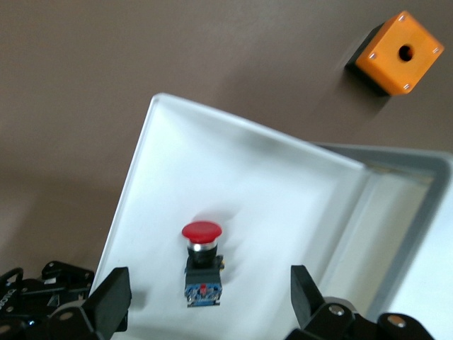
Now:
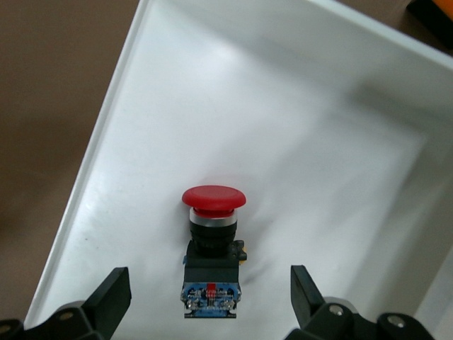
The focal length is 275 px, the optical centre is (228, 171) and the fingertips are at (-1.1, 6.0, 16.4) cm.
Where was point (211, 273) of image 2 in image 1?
[203, 278]
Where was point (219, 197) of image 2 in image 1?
[205, 231]
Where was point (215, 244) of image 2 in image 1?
[204, 260]
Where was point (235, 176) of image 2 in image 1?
[216, 214]
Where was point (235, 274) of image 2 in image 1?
[218, 277]
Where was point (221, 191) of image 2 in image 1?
[206, 227]
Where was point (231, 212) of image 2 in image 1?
[213, 240]
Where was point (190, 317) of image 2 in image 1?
[190, 307]
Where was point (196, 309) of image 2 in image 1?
[194, 301]
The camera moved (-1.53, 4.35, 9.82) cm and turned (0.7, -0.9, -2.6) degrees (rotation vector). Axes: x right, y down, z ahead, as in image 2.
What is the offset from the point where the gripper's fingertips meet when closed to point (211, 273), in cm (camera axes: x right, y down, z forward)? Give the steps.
In image 1: (203, 278)
Lens distortion: small, but there's too little parallax to triangulate reliably
Depth ≈ 17.1 cm
Right of the camera = (x - centre x) * depth / focal length = (211 - 228) * 17.1 / 275 = -1.1 cm
Down from the camera = (y - centre y) * depth / focal length = (273 - 171) * 17.1 / 275 = 6.3 cm
Offset = (right, down, depth) - fingertips = (-1.1, 6.3, 17.1) - (-1.1, 6.0, 16.4) = (0.0, 0.3, 0.7) cm
If I closed now, would that point be between the fingertips? maybe
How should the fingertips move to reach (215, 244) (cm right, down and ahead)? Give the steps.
In image 1: (204, 260)
Lens distortion: small
Corrected for the turn = (204, 260) rotated by (-0.7, 0.9, 2.6) degrees = (204, 263)
Shift in y = 263 - 244 = 19 px
Pixels from centre = 263 - 171 = 92 px
Depth = (focal length * move down - pixels from centre * move ahead) / shift = (275 * 4.35 - 92 * 9.82) / 19 = (1196.25 - 903.44) / 19 = 292.81 / 19 = 15.4 cm
Right of the camera = (x - centre x) * depth / focal length = (215 - 228) * 15.4 / 275 = -0.7 cm
Down from the camera = (y - centre y) * depth / focal length = (244 - 171) * 15.4 / 275 = 4.1 cm
Offset = (right, down, depth) - fingertips = (-0.7, 4.1, 15.4) - (-1.1, 6.0, 16.4) = (0.4, -1.9, -1.0) cm
If I closed now, would that point be between the fingertips? no
